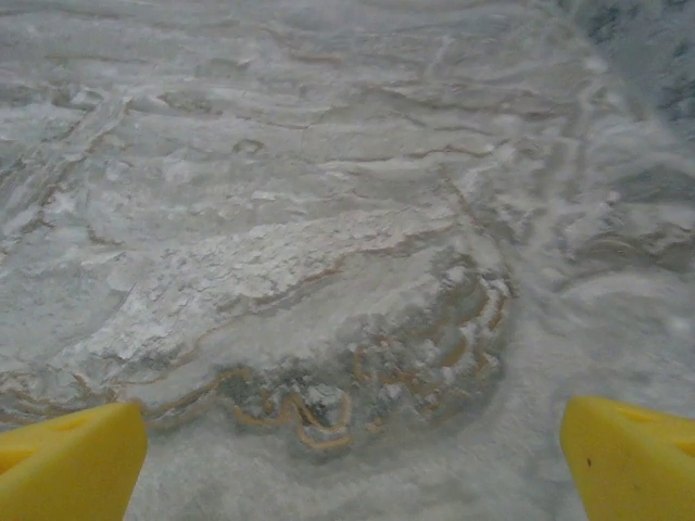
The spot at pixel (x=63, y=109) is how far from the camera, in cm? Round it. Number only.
23

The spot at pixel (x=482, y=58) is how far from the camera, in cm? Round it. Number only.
28

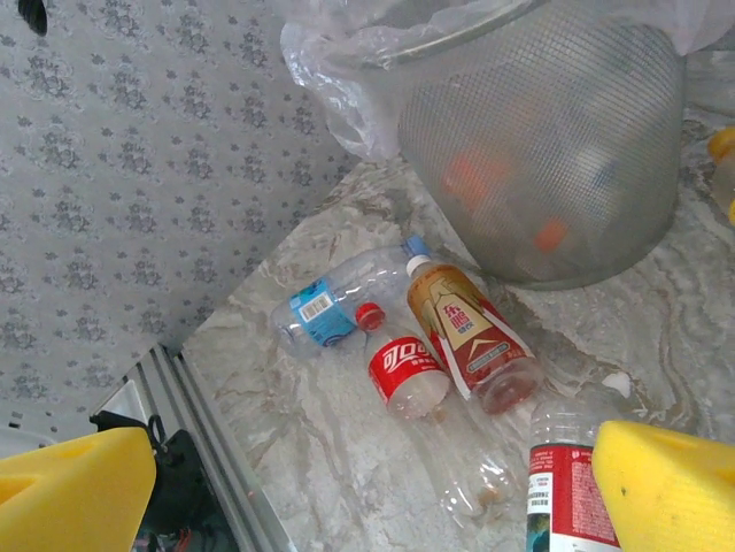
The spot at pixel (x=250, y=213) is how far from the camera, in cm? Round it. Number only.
75

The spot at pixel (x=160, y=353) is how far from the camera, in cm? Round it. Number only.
71

